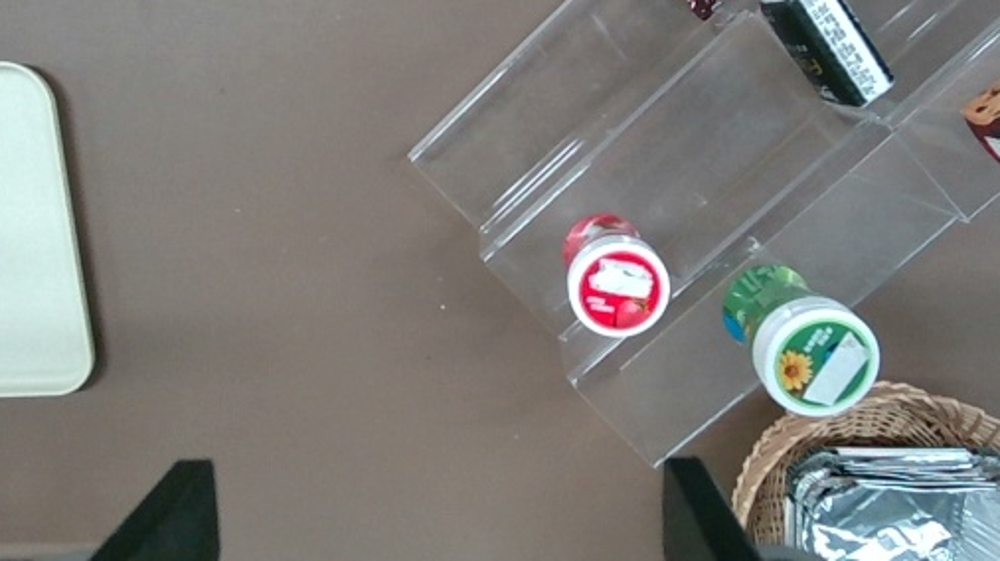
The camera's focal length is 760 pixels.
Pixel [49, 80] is 0.0 cm above the table.
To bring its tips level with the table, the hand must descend 43.1 cm.
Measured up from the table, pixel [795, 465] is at 6.4 cm.
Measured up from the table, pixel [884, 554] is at 5.4 cm.
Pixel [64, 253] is 0.0 cm above the table.
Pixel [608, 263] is 17.3 cm above the table.
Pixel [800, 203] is 14.7 cm above the table.
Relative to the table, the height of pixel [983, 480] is 7.0 cm.
